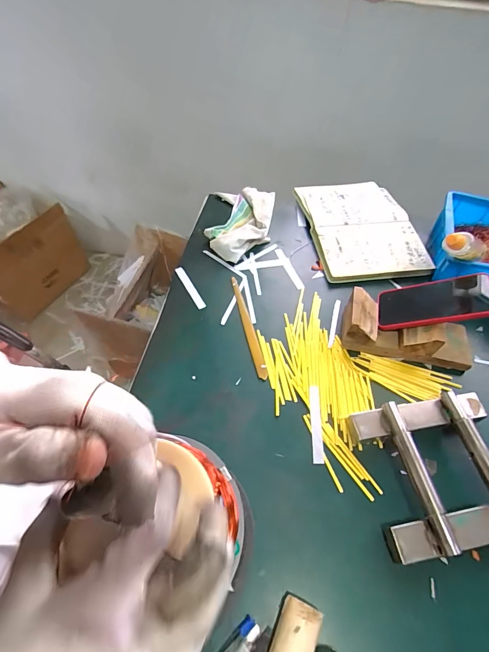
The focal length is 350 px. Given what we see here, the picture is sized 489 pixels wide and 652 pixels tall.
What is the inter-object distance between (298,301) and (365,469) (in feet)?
0.963

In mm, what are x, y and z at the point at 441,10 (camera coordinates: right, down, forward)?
(479, -767, 844)

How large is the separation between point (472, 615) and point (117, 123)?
6.531ft

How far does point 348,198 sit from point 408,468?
56.5 cm

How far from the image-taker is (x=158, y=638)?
0.593 feet

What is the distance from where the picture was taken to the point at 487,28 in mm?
862

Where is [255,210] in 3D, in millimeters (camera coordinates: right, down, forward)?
(24, -248, 746)

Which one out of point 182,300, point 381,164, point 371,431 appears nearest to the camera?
point 371,431

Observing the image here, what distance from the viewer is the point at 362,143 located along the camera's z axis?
146.4 centimetres

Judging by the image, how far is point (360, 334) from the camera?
0.542 metres

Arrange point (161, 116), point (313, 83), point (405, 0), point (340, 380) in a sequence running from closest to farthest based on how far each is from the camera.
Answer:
1. point (340, 380)
2. point (405, 0)
3. point (313, 83)
4. point (161, 116)

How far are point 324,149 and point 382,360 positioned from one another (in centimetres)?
133.4

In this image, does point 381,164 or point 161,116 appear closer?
point 381,164

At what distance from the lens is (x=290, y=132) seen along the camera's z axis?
1558mm

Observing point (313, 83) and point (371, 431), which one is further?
point (313, 83)

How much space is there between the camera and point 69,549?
0.213 m

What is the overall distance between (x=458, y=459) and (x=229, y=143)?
5.458 feet

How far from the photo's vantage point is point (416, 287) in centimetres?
59.1

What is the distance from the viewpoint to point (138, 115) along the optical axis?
5.308 ft

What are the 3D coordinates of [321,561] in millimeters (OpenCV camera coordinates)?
(92, 281, 414)

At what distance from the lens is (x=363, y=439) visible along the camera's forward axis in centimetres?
47.0

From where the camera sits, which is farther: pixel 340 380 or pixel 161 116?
pixel 161 116

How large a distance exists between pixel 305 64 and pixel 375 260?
915 millimetres
